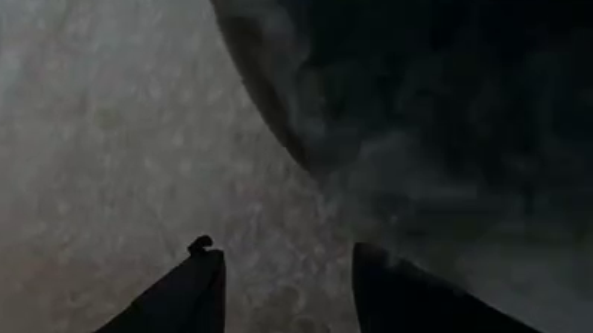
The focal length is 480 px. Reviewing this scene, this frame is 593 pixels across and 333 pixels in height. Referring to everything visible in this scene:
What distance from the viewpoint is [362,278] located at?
100 mm

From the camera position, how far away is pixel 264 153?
5.72 inches

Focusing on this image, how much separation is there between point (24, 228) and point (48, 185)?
16 millimetres

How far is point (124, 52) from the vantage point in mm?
167

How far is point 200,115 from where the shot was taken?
0.153 m

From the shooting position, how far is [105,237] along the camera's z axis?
14.5 cm

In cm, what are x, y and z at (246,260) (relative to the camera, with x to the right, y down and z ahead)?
(-1.4, 2.7, 13.5)

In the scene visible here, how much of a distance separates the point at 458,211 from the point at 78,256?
0.112 m

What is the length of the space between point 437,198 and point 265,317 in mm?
55

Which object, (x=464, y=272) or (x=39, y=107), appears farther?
(x=39, y=107)

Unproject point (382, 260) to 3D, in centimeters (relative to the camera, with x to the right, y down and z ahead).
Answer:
(1.6, 1.9, 9.6)

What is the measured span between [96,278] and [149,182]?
0.112 ft

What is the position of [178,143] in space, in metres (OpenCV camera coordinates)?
(-0.038, -0.007, 0.151)

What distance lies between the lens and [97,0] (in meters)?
0.177

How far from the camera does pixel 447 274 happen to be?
0.128 meters

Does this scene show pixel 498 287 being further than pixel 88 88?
No

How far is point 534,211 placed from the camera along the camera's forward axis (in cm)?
12.7

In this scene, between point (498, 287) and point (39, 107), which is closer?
point (498, 287)

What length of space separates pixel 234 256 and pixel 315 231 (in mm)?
24

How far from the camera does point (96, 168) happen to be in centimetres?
15.4

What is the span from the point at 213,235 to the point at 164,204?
1.9 cm
